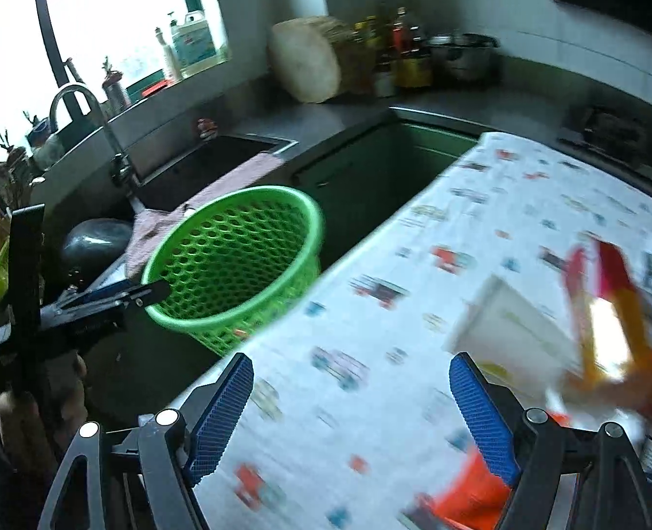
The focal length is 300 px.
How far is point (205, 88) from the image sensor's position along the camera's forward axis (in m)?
0.823

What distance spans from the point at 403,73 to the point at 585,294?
85.7cm

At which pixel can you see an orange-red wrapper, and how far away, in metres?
(472, 497), 0.124 metres

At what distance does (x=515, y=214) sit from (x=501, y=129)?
35.8 centimetres

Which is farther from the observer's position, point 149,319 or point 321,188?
point 321,188

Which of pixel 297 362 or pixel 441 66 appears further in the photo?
pixel 441 66

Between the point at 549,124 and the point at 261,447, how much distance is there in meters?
0.873

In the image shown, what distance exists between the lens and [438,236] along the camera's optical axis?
328mm

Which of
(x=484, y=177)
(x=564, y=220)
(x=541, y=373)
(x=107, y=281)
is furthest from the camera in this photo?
(x=107, y=281)

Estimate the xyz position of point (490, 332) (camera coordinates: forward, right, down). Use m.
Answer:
(0.177, 0.111, 0.045)

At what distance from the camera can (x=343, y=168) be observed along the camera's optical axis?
0.708 meters

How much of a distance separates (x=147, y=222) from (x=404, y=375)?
578 millimetres

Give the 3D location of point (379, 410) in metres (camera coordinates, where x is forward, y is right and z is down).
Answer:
(0.212, 0.040, 0.113)

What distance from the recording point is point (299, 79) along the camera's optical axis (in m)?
0.845

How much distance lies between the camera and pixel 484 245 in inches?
11.94

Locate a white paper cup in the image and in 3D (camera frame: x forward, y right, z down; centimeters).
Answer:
[511,331], at (17.1, 12.5, 4.4)

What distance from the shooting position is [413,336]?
0.250 m

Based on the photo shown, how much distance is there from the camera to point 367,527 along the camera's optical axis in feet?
0.489

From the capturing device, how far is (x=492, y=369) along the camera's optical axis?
7.11 inches
